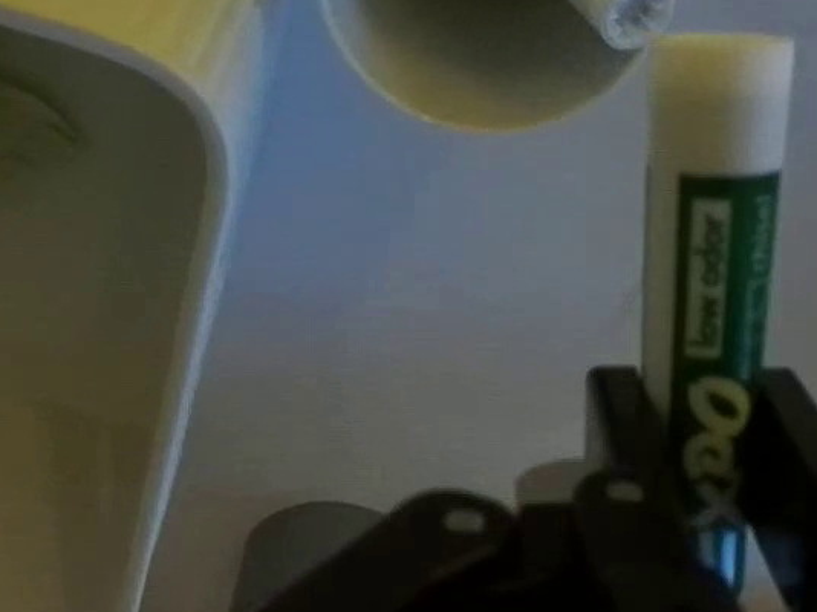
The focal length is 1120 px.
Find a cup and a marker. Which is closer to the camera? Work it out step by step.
Cup: at (464, 37), depth ~ 30.5 cm
Marker: at (722, 75), depth ~ 14.4 cm
Comparison: 14.4 < 30.5
Closer to the camera: marker
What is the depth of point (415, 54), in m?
0.29
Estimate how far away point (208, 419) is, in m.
0.51
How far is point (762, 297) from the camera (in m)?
0.15
